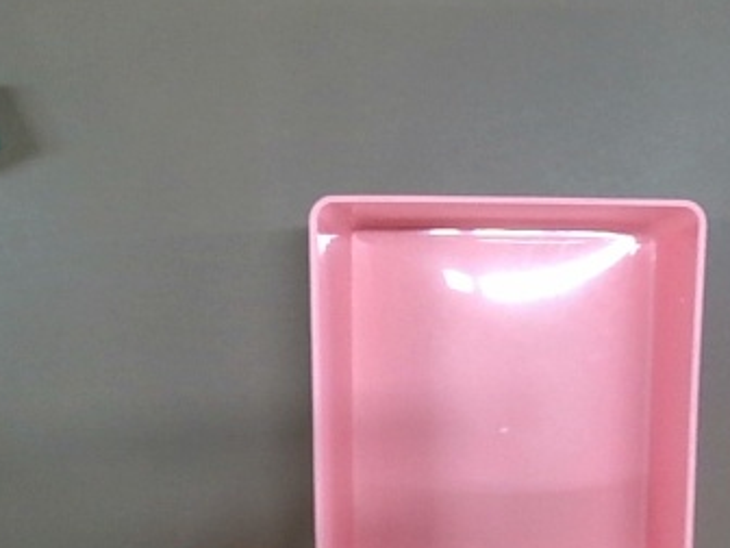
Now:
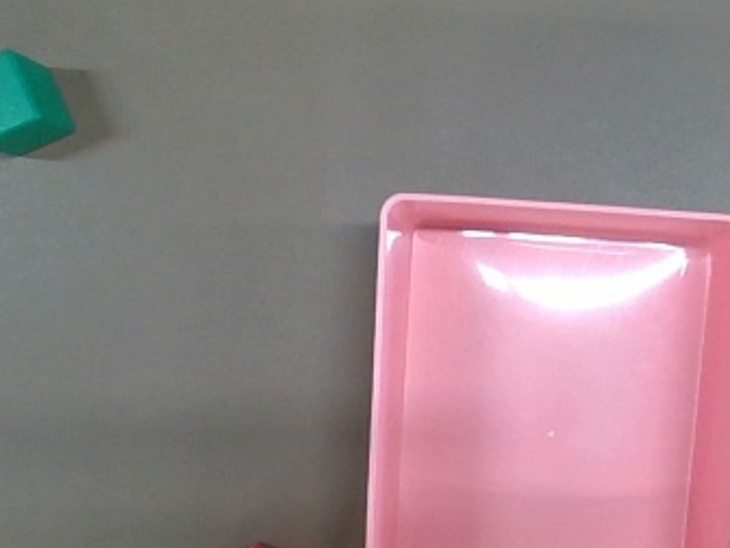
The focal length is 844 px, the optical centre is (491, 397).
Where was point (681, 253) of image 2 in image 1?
[623, 240]
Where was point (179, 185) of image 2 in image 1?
[110, 199]
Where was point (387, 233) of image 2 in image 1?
[319, 237]
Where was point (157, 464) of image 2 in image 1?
[106, 483]
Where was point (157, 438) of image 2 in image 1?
[105, 457]
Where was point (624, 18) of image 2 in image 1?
[552, 4]
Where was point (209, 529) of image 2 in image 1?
[164, 546]
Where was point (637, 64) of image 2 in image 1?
[568, 50]
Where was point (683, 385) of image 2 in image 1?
[634, 374]
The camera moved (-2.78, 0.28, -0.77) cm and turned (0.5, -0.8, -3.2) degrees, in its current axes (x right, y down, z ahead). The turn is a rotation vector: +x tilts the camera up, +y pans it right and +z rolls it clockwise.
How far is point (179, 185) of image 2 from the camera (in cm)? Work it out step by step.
Match in image 1: (110, 199)
Lens distortion: small
Without the rotation = (110, 199) rotated by (-0.5, 0.8, 3.2) degrees = (136, 187)
Disparity in x = 136 − 179 = -43 px
Pixels from centre = 136 − 491 = -355 px
Depth = (focal length × move right − pixels from centre × move ahead) / disparity = (844 × (-2.78) − (-355) × (-0.77)) / (-43) = (-2346.32 − 273.35) / (-43) = -2619.67 / (-43) = 60.9 cm
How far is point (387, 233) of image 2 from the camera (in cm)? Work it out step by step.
Match in image 1: (319, 237)
Lens distortion: small
Without the rotation = (319, 237) rotated by (-0.5, 0.8, 3.2) degrees = (340, 236)
Disparity in x = 340 − 387 = -47 px
Pixels from centre = 340 − 491 = -151 px
Depth = (focal length × move right − pixels from centre × move ahead) / disparity = (844 × (-2.78) − (-151) × (-0.77)) / (-47) = (-2346.32 − 116.27) / (-47) = -2462.59 / (-47) = 52.4 cm
